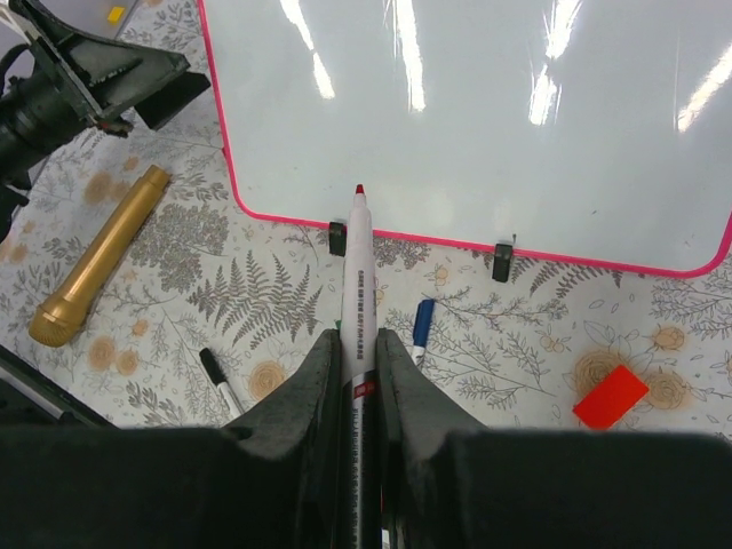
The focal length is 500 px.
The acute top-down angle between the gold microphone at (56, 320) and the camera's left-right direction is 62 deg.
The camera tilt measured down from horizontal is 64 deg.
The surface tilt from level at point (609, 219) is 50 deg.
